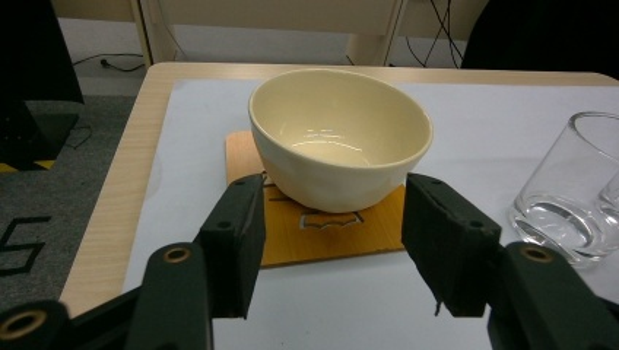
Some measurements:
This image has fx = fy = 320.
From the camera's viewpoint, the closer of point (462, 85) and point (43, 236) is point (462, 85).
Of the two, point (358, 47) and point (537, 98), the farther is point (358, 47).
Depth comparison of point (60, 66) and point (615, 241): the farther is point (60, 66).
The estimated depth of point (345, 229) from the camera is 22 centimetres.
The 3D distance between point (60, 66) and point (537, 98) comes to 138 centimetres.
